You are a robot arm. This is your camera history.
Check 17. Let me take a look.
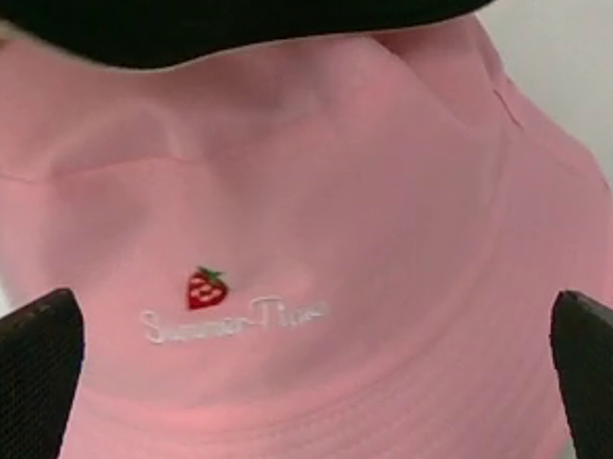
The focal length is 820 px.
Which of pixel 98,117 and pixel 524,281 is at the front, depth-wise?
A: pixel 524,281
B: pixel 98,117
B
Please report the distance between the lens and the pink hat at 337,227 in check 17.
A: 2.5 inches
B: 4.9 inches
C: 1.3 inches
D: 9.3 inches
D
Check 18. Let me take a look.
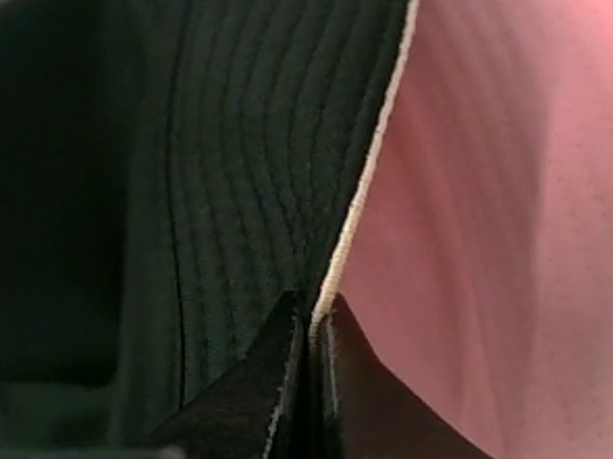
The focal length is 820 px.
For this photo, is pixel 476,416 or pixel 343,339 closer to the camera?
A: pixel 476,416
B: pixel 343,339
B
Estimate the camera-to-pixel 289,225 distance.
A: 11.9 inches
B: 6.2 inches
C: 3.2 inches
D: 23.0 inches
B
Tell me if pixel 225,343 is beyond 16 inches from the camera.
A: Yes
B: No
B
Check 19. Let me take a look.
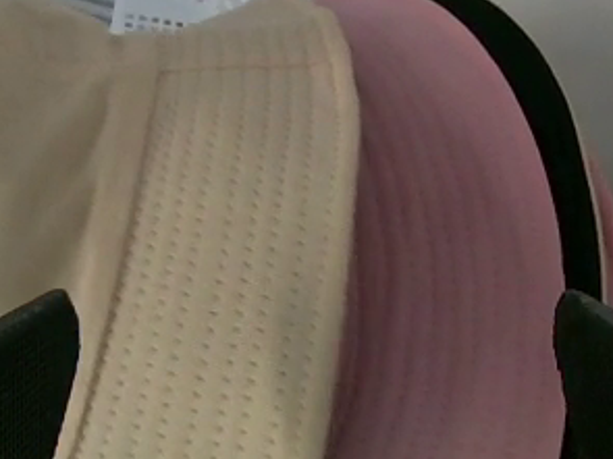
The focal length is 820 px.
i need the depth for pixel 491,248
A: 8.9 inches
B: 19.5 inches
A
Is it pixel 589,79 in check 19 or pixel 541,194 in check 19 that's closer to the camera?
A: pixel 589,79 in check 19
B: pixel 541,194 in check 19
B
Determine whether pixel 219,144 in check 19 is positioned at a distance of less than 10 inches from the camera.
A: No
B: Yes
B
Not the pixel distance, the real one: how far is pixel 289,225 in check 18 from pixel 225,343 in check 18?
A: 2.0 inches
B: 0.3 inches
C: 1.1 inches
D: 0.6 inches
C
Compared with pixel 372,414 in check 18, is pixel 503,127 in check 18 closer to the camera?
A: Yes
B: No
B
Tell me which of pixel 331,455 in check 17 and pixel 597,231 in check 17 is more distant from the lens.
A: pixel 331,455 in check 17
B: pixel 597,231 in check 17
B
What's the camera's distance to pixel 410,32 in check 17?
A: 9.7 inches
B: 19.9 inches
A
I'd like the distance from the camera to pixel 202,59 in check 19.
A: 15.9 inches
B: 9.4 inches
B
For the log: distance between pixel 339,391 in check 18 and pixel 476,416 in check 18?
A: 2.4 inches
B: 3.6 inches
B
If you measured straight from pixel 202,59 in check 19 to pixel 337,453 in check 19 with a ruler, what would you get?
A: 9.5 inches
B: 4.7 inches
B
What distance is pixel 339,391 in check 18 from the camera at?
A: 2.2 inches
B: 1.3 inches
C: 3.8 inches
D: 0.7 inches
C
